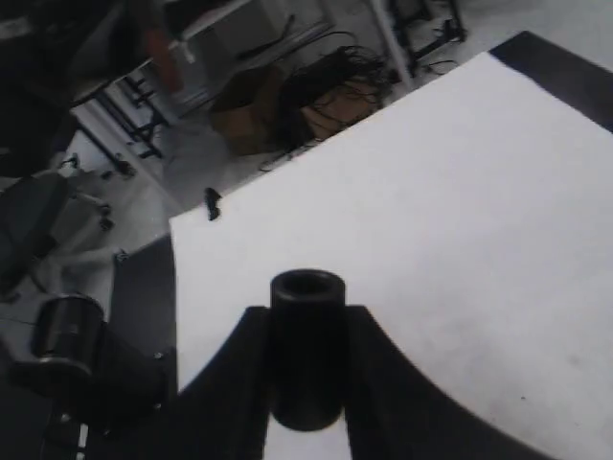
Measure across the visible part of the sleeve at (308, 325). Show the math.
True size ≈ 3.7 cm
Edges: (308, 269), (308, 431)
Size in the image = 431 - 269 = 162 px
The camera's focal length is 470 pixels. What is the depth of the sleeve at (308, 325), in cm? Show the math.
Depth = focal length * true size / size in the image = 470 * 3.7 / 162 = 10.7 cm
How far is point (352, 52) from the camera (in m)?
2.120
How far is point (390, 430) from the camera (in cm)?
6.7
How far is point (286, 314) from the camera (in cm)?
10.4
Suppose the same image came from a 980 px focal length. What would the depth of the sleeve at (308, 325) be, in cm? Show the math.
Depth = focal length * true size / size in the image = 980 * 3.7 / 162 = 22.4 cm
